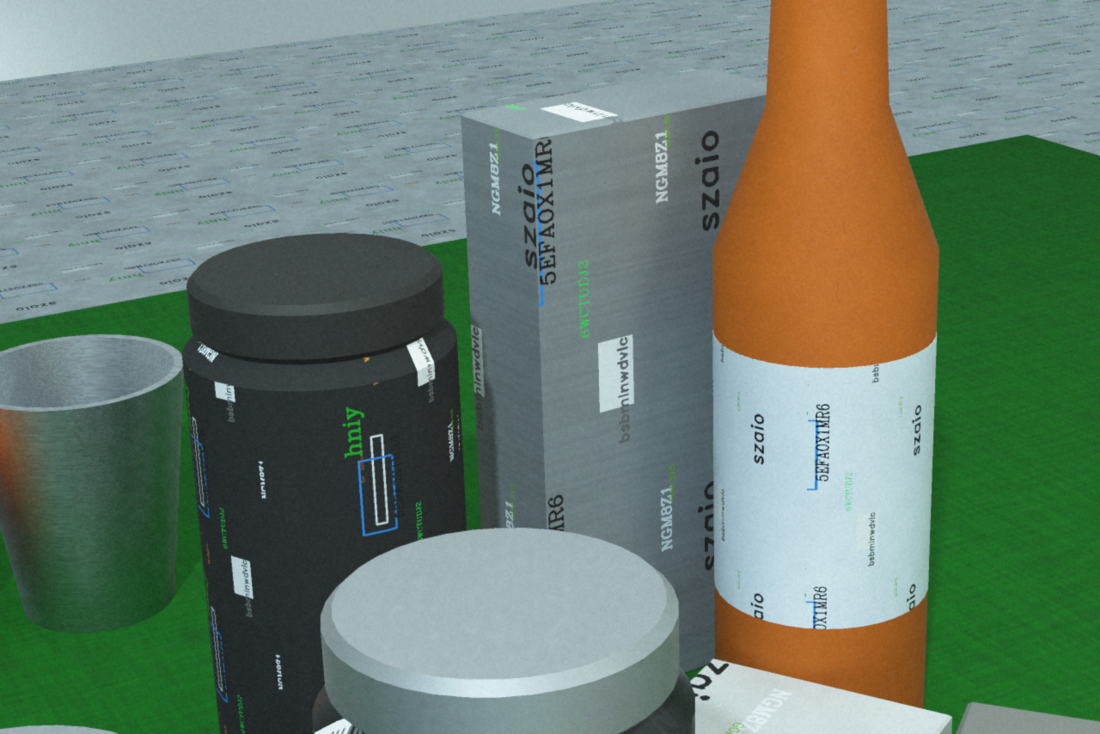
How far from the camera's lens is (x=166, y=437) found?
25.41 inches

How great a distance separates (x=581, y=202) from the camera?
548mm

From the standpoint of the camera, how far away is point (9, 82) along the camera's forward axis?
4.91 meters

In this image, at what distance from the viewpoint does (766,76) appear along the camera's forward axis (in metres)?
4.71

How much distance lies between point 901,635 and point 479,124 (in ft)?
0.59

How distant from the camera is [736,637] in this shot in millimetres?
573

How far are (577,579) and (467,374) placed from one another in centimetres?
51.6

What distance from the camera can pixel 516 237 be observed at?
21.68 inches

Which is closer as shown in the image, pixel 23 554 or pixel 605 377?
pixel 605 377

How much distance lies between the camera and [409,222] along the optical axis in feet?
12.06

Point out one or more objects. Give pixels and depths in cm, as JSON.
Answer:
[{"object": "jar", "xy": [312, 446], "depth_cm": 49.5}]

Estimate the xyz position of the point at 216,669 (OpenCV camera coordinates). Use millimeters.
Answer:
(-87, 79, 539)

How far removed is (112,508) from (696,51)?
4.46 m

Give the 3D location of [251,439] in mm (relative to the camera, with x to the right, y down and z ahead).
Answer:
(-72, 18, 498)

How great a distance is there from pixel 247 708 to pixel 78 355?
0.19 meters

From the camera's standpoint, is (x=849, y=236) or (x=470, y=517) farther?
(x=470, y=517)

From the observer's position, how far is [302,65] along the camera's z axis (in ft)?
16.38

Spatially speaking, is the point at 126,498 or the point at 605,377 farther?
the point at 126,498
